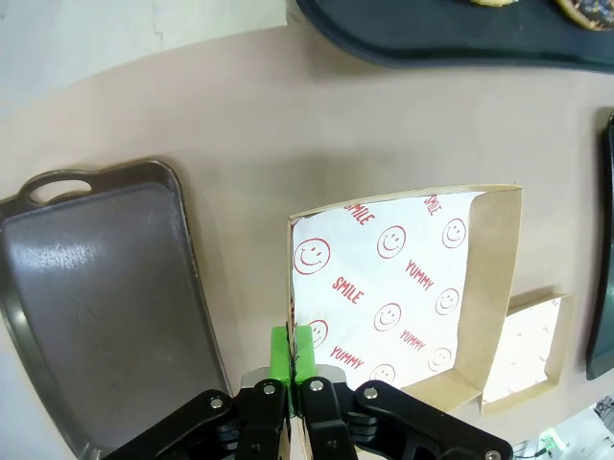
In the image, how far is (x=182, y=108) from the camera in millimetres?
292

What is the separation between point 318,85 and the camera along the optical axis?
0.966 feet

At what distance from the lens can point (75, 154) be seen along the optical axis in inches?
11.54

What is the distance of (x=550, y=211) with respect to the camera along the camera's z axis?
33.0 centimetres

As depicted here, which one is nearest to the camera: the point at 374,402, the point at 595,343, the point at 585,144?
the point at 374,402

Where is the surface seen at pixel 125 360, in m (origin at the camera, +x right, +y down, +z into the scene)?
(-0.207, 0.144, 0.341)

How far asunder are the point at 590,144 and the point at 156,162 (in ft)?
1.591

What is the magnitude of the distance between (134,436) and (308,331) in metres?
0.399

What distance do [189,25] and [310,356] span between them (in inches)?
12.25

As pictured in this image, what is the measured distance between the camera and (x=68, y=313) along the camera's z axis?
32.6 cm

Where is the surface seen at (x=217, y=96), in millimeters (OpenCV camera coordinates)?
(-81, -126, 292)

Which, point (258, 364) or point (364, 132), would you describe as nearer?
point (364, 132)

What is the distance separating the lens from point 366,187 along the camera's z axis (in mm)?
315

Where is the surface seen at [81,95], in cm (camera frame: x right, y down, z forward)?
(-23.0, -14.3, 28.1)

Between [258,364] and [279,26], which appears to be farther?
[258,364]

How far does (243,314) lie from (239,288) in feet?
0.091

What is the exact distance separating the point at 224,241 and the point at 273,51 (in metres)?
0.184

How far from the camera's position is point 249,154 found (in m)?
0.304

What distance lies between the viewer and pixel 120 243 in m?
0.313

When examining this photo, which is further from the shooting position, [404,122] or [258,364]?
[258,364]

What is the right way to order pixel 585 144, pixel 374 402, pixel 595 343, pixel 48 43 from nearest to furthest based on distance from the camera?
pixel 374 402
pixel 48 43
pixel 585 144
pixel 595 343

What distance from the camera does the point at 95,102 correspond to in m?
0.284

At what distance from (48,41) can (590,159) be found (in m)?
0.655
